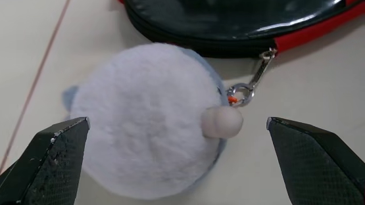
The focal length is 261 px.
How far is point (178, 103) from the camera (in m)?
0.120
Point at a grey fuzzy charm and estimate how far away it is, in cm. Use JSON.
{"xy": [154, 124], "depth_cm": 12.0}
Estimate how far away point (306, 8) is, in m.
0.173
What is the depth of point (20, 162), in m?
0.065
